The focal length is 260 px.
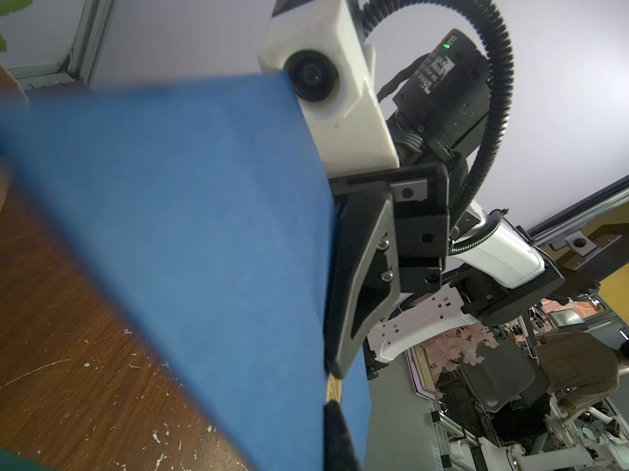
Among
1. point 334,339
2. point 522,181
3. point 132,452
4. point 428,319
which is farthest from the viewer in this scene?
point 522,181

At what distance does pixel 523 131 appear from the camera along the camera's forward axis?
58.3 cm

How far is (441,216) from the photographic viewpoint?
145mm

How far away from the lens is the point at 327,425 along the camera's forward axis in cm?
7.5

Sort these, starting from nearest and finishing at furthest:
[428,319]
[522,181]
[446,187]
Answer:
[446,187], [428,319], [522,181]

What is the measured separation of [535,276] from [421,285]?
12.24 inches

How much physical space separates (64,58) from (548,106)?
3.262 ft

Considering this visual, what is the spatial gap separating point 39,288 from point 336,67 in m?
0.43

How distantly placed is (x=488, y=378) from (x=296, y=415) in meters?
1.75

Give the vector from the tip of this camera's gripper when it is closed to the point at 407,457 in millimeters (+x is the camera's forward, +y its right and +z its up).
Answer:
(506, 222, -440)

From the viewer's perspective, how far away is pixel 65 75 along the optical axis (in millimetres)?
584

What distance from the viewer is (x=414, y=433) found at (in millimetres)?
670

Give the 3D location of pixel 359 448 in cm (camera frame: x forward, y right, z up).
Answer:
(12.1, 2.2, -9.6)

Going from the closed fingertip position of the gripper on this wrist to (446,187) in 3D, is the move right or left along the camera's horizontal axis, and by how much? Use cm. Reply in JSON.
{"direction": "right", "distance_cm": 7.1}

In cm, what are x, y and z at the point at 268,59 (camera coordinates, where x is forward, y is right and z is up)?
(10.2, -1.7, 6.0)

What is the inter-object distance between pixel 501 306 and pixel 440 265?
0.31 m

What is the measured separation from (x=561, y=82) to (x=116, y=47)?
2.912 feet

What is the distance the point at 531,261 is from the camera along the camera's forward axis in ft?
1.10

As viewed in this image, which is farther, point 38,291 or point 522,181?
point 522,181

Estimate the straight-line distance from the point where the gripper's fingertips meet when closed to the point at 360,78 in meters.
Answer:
0.12

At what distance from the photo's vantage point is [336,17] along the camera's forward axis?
3.71 inches

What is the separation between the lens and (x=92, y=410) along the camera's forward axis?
29.4cm

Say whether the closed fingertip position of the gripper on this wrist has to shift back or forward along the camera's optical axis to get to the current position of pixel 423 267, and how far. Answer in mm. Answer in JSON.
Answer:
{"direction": "forward", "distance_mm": 64}

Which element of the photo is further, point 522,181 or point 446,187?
point 522,181

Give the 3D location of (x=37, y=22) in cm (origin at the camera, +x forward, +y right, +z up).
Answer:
(48.7, -47.7, 34.3)

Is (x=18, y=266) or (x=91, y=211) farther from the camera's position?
(x=18, y=266)

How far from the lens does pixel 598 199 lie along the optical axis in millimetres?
638
